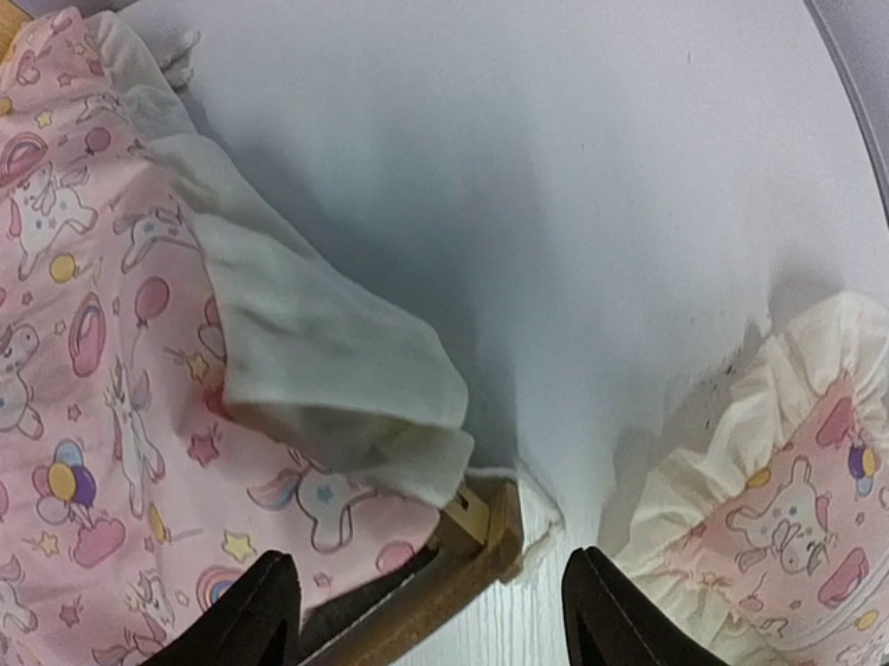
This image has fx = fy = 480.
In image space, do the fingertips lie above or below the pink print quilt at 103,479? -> below
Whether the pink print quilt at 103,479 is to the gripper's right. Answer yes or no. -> no
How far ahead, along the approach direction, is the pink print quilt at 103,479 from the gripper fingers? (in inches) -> 2 inches
